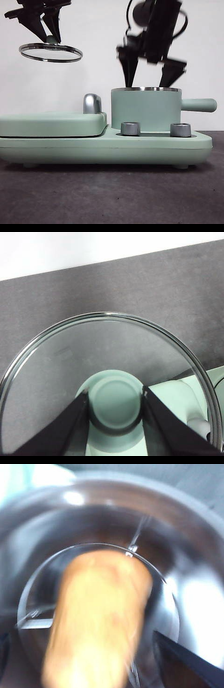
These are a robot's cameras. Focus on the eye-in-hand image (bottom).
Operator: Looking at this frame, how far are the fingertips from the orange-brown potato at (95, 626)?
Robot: Roughly 0.6 inches
